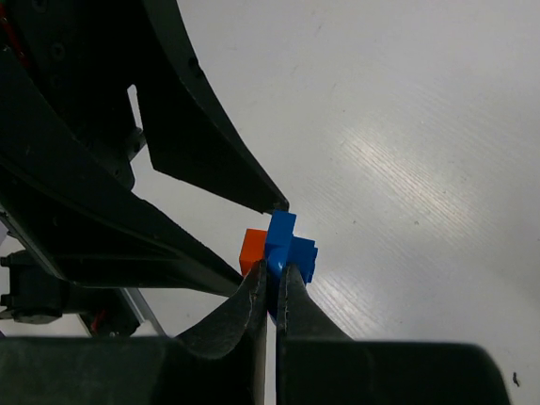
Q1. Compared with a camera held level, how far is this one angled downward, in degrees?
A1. 56 degrees.

